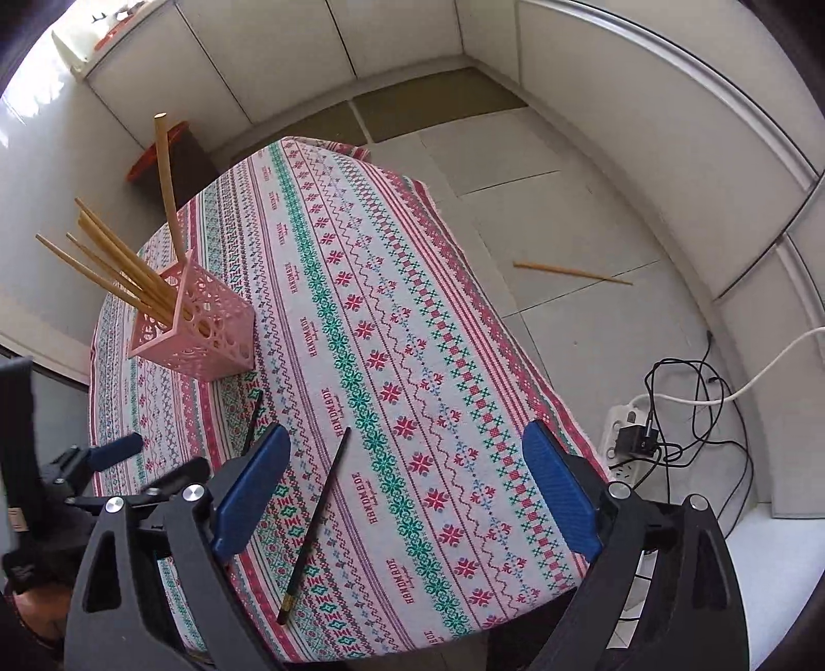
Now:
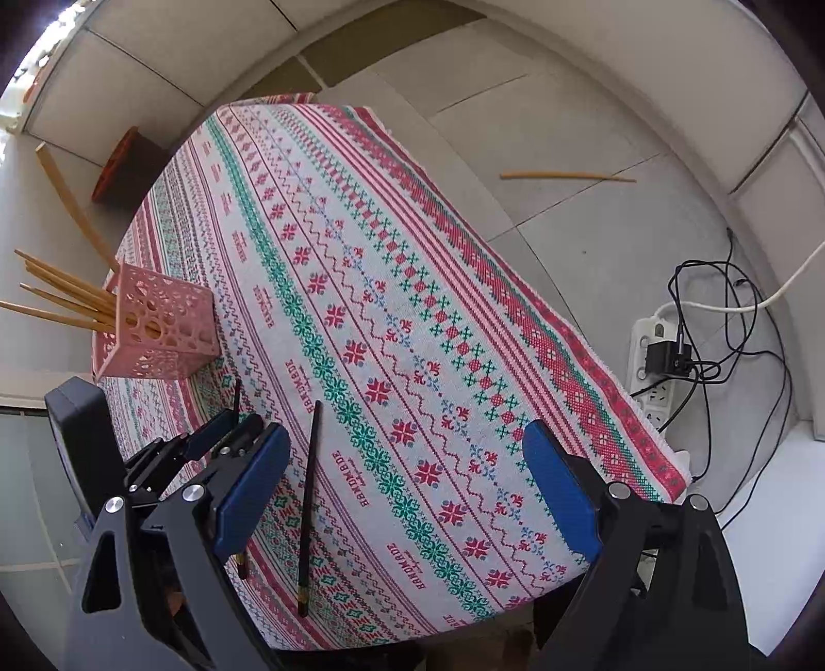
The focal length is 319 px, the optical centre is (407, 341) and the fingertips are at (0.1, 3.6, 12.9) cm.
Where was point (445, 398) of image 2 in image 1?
[460, 440]
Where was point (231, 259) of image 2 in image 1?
[280, 287]
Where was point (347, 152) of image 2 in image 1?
[406, 223]
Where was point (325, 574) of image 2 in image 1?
[317, 583]
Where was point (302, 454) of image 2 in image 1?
[322, 471]
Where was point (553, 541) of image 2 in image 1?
[531, 566]
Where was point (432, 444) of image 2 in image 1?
[444, 476]
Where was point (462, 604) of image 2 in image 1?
[444, 620]
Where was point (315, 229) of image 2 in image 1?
[369, 283]
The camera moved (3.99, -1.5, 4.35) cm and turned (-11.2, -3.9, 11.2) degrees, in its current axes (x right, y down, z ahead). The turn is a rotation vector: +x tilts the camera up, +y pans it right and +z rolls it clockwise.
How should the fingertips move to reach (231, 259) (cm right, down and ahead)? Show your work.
In image 1: (280, 287)
Lens distortion: too large to triangulate
Depth ≈ 25.5 cm
Right of the camera ≈ -16.2 cm
Down from the camera ≈ -7.5 cm
From the fingertips = (right, down, depth) − fingertips = (-16.2, -7.5, 25.5) − (0.1, 3.6, 12.9) = (-16.3, -11.1, 12.6) cm
Would the fingertips close on that exact spot? no
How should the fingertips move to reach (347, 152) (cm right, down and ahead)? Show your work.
In image 1: (406, 223)
Lens distortion: too large to triangulate
Depth ≈ 22.6 cm
Right of the camera ≈ -4.9 cm
Down from the camera ≈ -15.5 cm
From the fingertips = (right, down, depth) − fingertips = (-4.9, -15.5, 22.6) − (0.1, 3.6, 12.9) = (-5.0, -19.1, 9.7) cm
Would the fingertips close on that exact spot? no
